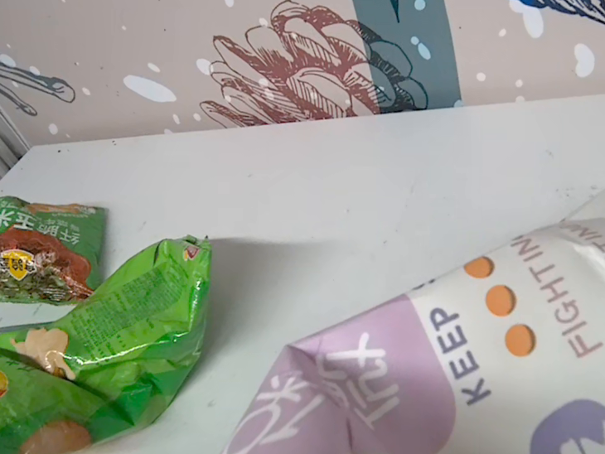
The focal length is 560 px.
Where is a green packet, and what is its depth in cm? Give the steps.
Location: (80, 379)
Edges: (58, 319), (120, 433)
Apparent size = √((120 - 58)² + (433 - 319)²) = 130 px
True size ≈ 8.0 cm
Depth = focal length · true size / apparent size = 560 · 8.0 / 130 = 34.5 cm
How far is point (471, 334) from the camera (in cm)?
15.3
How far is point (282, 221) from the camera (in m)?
0.499
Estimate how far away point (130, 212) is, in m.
0.581
